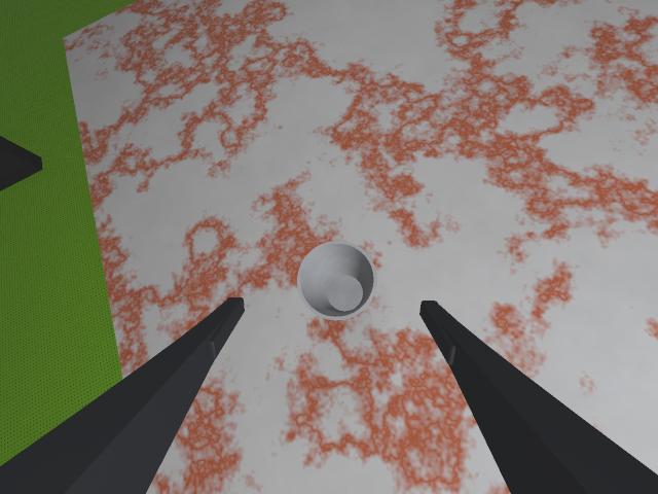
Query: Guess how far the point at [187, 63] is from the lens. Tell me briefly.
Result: Around 494 mm.
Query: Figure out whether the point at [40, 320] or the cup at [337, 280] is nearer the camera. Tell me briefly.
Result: The cup at [337, 280] is nearer the lens.
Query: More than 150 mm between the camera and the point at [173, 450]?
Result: yes
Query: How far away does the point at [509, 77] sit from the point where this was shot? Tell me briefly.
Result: I'd estimate 378 mm.
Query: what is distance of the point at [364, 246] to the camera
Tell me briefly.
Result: Depth: 330 mm.
